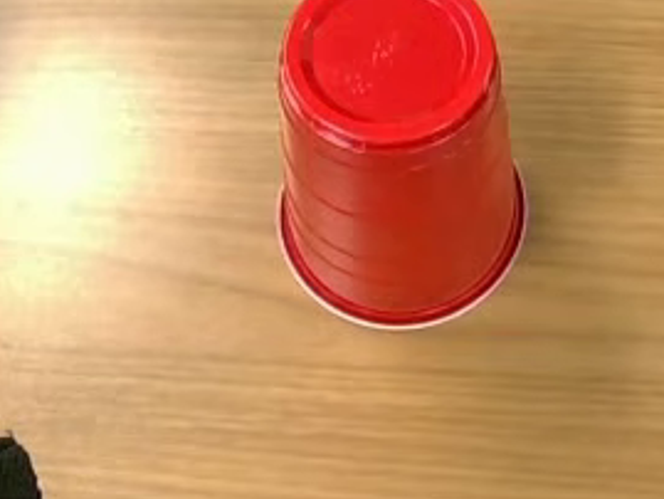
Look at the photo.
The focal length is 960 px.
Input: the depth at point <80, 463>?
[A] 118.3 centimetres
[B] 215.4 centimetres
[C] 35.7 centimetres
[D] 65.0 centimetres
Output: C
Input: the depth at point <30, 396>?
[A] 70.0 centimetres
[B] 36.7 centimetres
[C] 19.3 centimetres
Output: B
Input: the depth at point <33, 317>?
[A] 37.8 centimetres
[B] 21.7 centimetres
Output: A
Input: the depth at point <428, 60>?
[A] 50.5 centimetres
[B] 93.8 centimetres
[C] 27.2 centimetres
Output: C
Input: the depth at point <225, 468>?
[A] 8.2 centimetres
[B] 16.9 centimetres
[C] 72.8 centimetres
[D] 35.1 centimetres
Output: D
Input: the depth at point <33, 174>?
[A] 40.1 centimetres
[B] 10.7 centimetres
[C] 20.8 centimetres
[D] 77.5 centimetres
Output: A
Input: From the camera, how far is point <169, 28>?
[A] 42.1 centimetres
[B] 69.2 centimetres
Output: A
